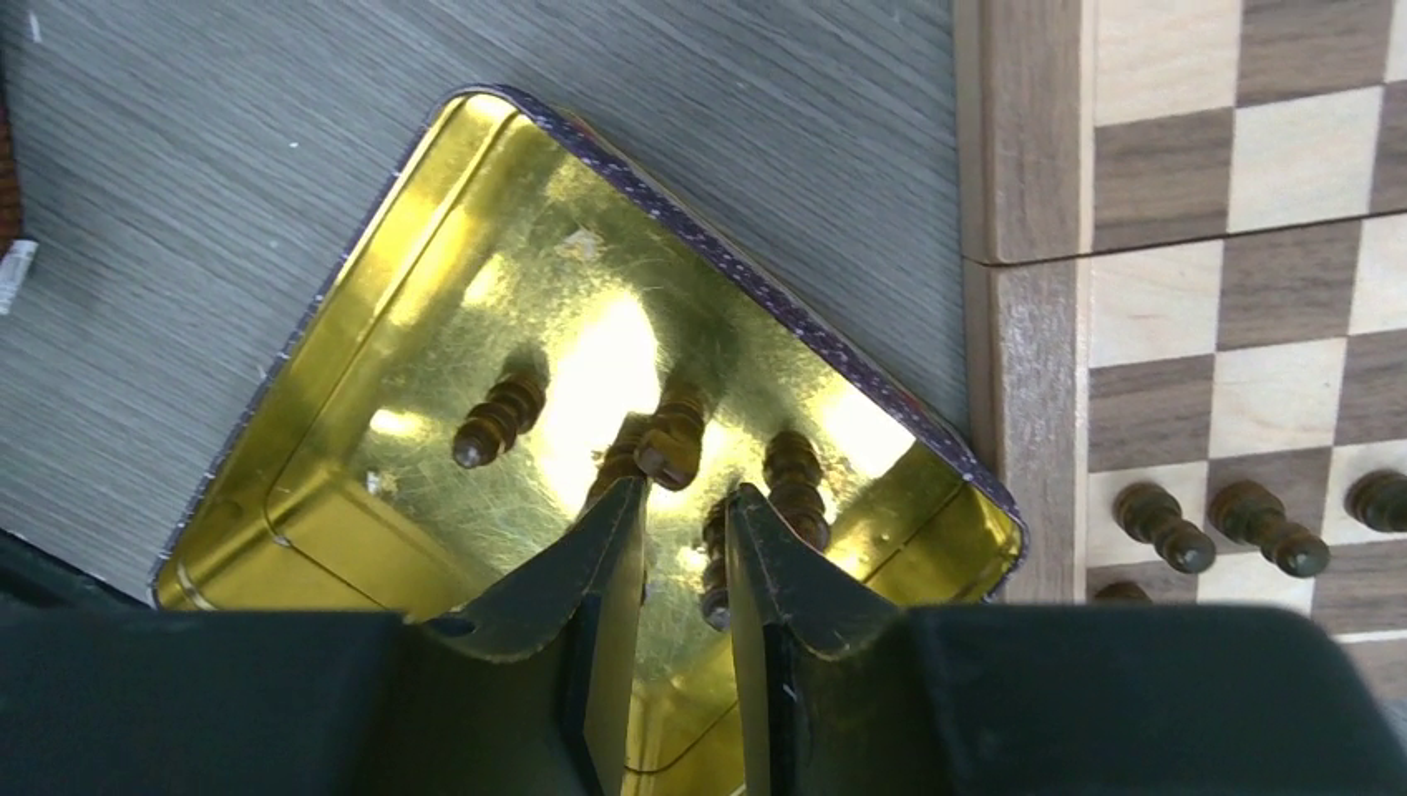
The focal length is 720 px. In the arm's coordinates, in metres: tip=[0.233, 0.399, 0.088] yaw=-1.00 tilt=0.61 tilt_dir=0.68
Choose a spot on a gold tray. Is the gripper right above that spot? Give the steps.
Gold tray: pixel (530, 256)
Spot straight below the gripper: (695, 428)
Gap right in the picture ≈ -0.049 m
Gap up in the picture ≈ 0.044 m
Picture right, in the arm's axes = (cos(yaw), sin(yaw)) = (cos(-1.00), sin(-1.00)) = (0.540, -0.841)
Picture up, in the arm's axes = (-sin(yaw), cos(yaw)) = (0.841, 0.540)
Move = gap right * picture right + gap up * picture up = -0.049 * (0.540, -0.841) + 0.044 * (0.841, 0.540) = (0.011, 0.065) m
New position = tip + move = (0.233, 0.399) + (0.011, 0.065) = (0.244, 0.464) m
Length of the move = sqrt(0.011^2 + 0.065^2) = 0.066 m
Lined up (within 0.02 m)? 0.066 >= 0.02, so no
